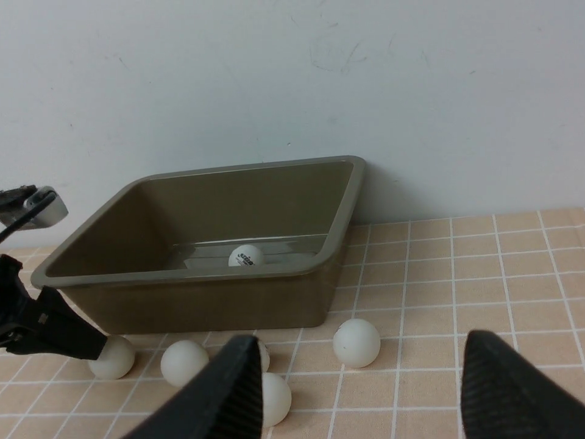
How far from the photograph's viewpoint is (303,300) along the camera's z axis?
1.614 ft

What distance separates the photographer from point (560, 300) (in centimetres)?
47.3

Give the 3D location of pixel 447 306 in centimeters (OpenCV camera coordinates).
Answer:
(14.4, 8.1, 50.1)

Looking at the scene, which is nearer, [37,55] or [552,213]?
[552,213]

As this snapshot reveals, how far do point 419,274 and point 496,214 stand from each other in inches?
5.48

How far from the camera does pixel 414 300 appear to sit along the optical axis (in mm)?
522

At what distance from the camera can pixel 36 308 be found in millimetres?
434

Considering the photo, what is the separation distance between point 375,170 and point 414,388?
0.283 metres

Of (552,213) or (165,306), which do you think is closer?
(165,306)

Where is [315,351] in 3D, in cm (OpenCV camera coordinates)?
(2.0, 11.8, 49.4)

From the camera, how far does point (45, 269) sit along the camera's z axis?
0.558 meters

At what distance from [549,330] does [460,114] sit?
0.246m

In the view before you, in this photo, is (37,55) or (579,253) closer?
(579,253)

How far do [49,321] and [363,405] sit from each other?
25.3cm

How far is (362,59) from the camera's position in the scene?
1.885 feet

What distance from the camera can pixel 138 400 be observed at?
0.499 metres

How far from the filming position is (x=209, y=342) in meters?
0.544

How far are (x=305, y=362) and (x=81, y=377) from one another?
22.1cm

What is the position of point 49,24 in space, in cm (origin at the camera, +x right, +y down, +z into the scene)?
(-26.9, -21.7, 64.9)

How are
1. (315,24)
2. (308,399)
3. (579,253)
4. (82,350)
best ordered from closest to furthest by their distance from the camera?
(308,399)
(82,350)
(579,253)
(315,24)

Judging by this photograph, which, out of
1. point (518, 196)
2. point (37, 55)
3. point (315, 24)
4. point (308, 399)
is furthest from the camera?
point (37, 55)

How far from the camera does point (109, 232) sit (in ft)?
2.111

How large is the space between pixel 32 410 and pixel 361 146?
0.418 m
